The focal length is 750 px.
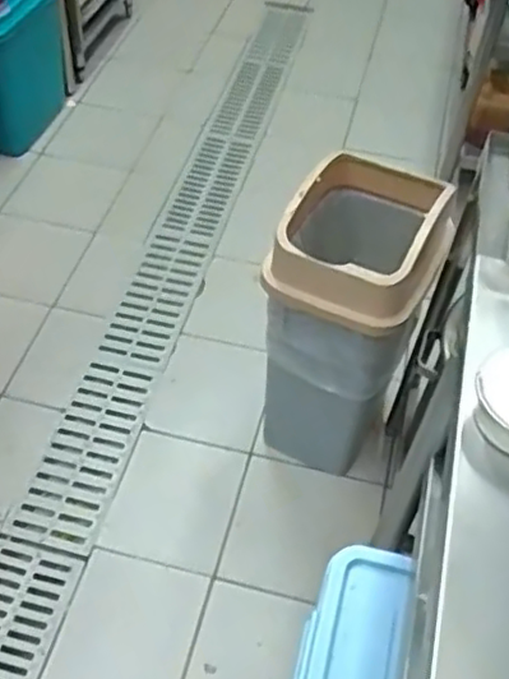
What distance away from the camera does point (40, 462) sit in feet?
6.04

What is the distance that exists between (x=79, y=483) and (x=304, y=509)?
55.6 cm

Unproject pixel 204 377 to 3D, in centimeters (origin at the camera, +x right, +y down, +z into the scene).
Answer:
(-13.8, 10.9, 203.9)

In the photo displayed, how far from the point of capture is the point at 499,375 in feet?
2.40

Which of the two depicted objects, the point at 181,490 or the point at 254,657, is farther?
the point at 181,490

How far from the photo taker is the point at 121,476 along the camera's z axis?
1.83 metres

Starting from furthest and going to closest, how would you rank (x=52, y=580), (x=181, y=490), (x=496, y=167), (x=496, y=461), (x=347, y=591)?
1. (x=181, y=490)
2. (x=52, y=580)
3. (x=496, y=167)
4. (x=347, y=591)
5. (x=496, y=461)

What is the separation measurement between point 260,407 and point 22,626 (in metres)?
0.77

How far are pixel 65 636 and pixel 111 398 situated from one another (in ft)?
2.17

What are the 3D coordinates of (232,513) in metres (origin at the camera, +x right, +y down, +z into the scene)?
(-0.052, 0.417, 1.741)

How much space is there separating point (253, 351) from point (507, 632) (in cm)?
139.9

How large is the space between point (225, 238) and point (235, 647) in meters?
1.35

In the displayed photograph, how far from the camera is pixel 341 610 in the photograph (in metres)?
1.08

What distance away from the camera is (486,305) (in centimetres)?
86.2

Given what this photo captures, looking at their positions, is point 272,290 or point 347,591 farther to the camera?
point 272,290

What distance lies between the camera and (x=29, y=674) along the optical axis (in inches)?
58.33

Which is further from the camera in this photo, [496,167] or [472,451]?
[496,167]

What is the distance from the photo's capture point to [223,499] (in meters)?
1.77

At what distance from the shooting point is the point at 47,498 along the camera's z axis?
5.834 ft

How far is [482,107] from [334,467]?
1.28m

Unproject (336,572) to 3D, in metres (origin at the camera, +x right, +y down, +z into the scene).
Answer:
(0.123, 0.356, 1.116)

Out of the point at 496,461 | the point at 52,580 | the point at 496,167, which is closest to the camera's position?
the point at 496,461

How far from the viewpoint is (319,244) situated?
62.98 inches
